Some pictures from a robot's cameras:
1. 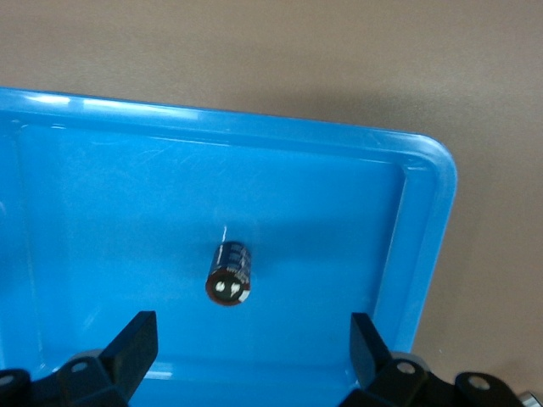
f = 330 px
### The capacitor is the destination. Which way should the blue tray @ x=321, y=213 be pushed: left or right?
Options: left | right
left

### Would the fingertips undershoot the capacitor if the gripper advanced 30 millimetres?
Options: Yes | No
Yes

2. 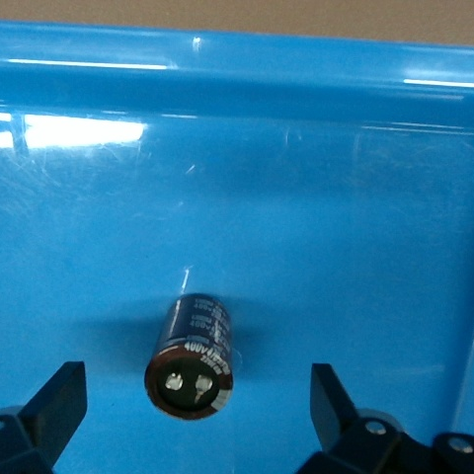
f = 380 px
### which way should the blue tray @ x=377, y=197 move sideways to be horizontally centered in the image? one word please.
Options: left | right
left

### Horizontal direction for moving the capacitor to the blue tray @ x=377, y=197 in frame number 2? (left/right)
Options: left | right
right

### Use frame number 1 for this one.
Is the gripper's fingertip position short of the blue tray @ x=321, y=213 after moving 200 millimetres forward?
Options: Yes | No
No

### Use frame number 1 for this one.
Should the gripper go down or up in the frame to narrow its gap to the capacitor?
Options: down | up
up

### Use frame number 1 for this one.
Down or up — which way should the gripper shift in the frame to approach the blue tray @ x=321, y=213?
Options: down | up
up

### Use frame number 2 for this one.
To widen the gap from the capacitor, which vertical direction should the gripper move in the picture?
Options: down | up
down

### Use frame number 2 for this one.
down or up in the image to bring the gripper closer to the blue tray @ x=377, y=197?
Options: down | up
up

